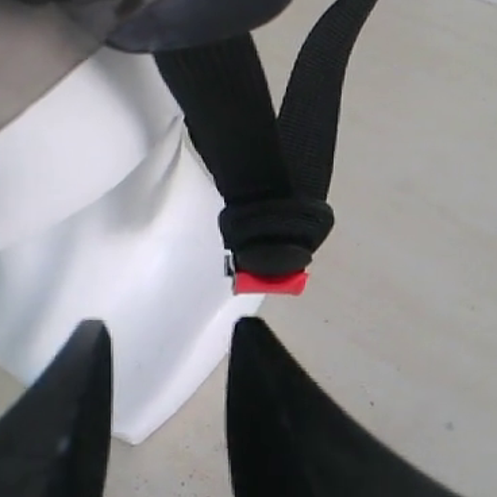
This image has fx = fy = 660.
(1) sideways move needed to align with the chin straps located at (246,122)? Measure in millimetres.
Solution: right 19
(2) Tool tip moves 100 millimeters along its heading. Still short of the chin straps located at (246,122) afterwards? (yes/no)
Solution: No.
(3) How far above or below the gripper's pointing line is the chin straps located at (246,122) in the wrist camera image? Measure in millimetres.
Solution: up 30
